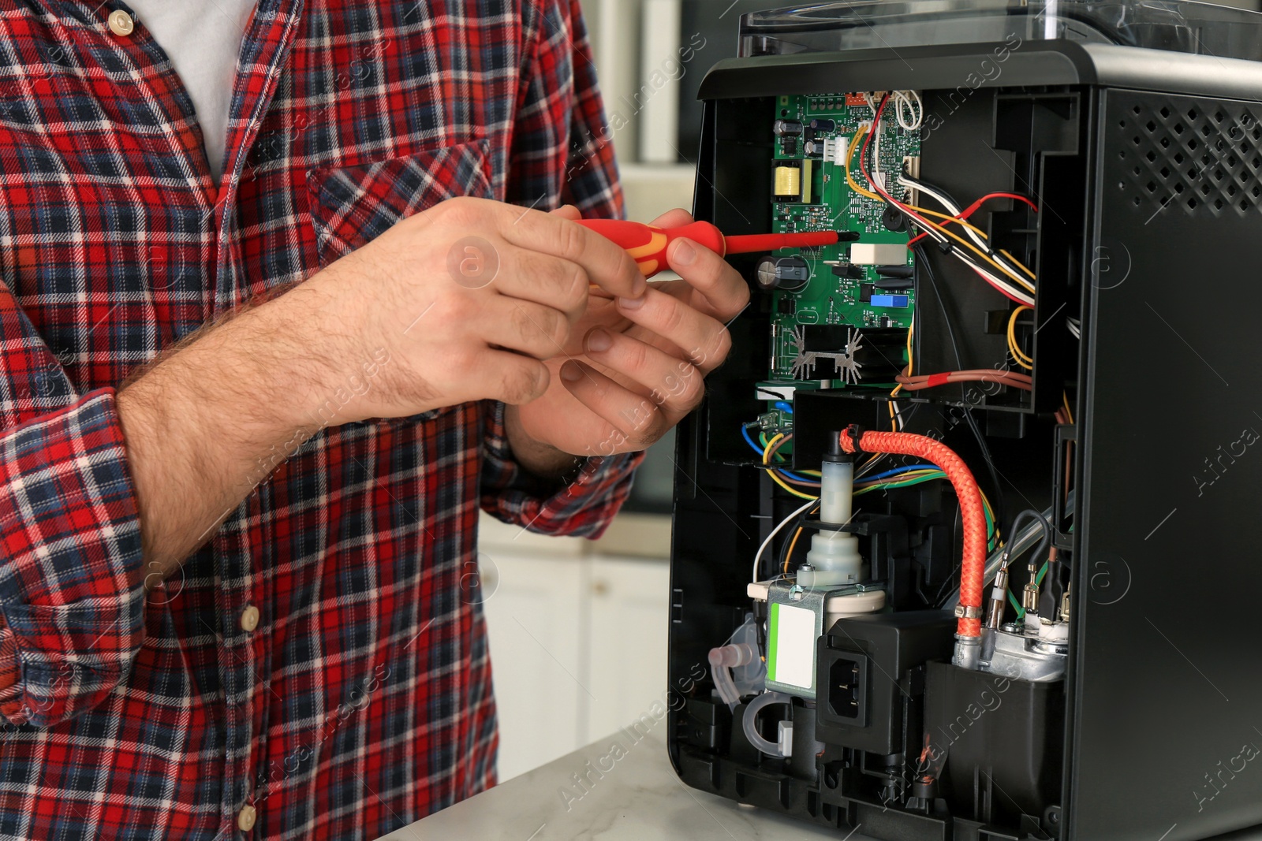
Distance (the black plastic housing at (875, 676), the screwdriver at (702, 235)) (m) = 0.241
the orange braided hose_width (m) = 0.011
which farther the shirt sleeve at (555, 497) or the screwdriver = shirt sleeve
